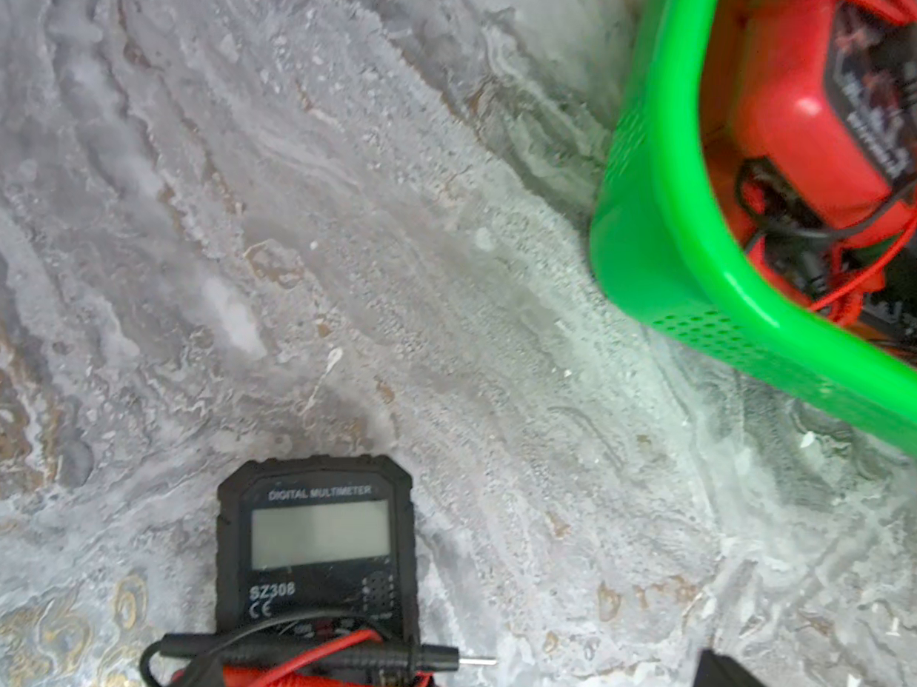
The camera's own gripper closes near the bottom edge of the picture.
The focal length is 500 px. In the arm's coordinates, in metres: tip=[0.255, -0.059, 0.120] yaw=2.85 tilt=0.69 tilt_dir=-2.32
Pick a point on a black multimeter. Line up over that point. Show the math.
Black multimeter: at (317, 551)
Where the gripper would land: (379, 587)
Offset right in the image ≈ -0.020 m
Offset up in the image ≈ 0.012 m
Image right, in the arm's axes = (cos(yaw), sin(yaw)) = (cos(2.85), sin(2.85)) = (-0.958, 0.287)
Image up, in the arm's axes = (-sin(yaw), cos(yaw)) = (-0.287, -0.958)
Move = offset right × image right + offset up × image up = -0.020 × (-0.958, 0.287) + 0.012 × (-0.287, -0.958) = (0.016, -0.017) m
New position = tip + move = (0.255, -0.059) + (0.016, -0.017) = (0.271, -0.076) m
Length of the move = √(0.016² + (-0.017)²) = 0.023 m
Lined up before the move (within 0.02 m)? 0.023 ≥ 0.02, so no
